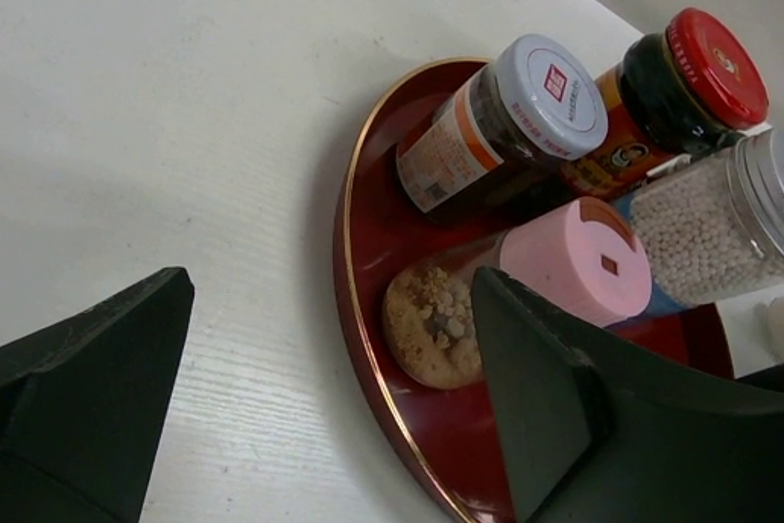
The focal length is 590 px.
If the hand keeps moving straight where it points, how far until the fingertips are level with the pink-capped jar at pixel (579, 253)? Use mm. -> Approximately 37 mm
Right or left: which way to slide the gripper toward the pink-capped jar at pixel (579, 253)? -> Right
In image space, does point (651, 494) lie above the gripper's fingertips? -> No
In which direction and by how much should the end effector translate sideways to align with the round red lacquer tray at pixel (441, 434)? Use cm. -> Right: 4.8 cm
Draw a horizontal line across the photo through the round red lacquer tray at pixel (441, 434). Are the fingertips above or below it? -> Above
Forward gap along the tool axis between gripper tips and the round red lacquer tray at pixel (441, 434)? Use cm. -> Approximately 1.4 cm
